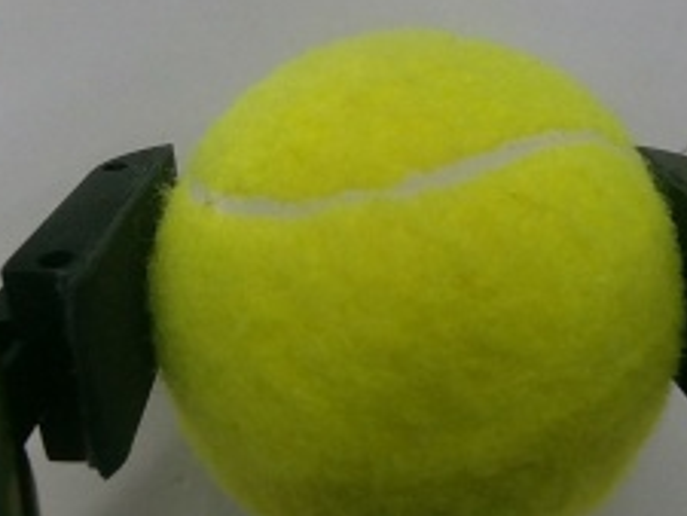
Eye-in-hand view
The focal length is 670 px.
Input: Please determine how far apart the held ball at (419, 297) and the spot at (102, 386) are. Tell me briefly.
Output: Close to 4.5cm.
Input: Work out which of the spot at (56, 334) and the spot at (47, 160) is closer to the camera. Answer in a sentence.
Output: It looks like the spot at (56, 334) is nearer.
Input: The spot at (499, 480) vs the spot at (129, 319): is the first one nearer the camera? Yes or no?
Output: Yes
Input: Depth to the held ball at (419, 297), please. Tell me briefly.
Output: 5.4cm or so.
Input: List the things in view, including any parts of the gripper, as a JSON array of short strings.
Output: ["yellow tennis ball", "left black gripper finger", "right black gripper finger", "plain grey background"]
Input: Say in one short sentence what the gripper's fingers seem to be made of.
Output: They seem to be made of hard black plastic.
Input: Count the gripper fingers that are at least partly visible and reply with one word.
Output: Two
